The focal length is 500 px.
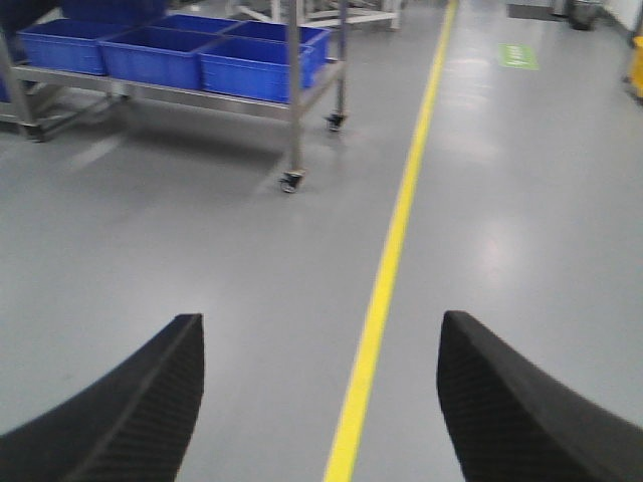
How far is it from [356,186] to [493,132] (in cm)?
105.0

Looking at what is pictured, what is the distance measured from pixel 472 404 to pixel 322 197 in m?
2.072

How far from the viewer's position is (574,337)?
4.997ft

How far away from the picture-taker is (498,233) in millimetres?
1981

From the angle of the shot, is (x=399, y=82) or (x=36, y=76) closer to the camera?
(x=36, y=76)

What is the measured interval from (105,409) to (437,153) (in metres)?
2.611

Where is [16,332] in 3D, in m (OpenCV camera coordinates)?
(-0.898, 0.318, 1.480)

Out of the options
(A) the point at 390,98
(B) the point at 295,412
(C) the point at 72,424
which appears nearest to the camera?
(C) the point at 72,424

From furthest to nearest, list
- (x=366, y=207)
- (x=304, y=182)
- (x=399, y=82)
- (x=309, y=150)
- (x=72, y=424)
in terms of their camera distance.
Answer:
(x=399, y=82) > (x=309, y=150) > (x=304, y=182) > (x=366, y=207) > (x=72, y=424)

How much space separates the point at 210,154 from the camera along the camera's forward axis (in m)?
2.507

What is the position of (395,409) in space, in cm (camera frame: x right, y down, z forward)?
(19.2, 47.8, 129.6)

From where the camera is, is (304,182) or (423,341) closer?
(423,341)

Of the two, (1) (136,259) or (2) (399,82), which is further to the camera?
(2) (399,82)

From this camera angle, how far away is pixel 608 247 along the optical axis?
1923 millimetres

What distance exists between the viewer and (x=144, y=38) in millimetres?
2457

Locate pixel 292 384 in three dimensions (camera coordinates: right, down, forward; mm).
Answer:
(-77, 431, 1350)

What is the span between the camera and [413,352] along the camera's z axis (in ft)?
4.765

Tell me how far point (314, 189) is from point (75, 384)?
124.4 cm

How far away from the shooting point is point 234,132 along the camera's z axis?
2.740 m

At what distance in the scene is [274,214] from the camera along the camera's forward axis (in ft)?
6.741

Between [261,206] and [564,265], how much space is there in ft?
3.904

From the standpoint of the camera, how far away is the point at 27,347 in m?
1.434

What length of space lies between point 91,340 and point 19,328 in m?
0.232
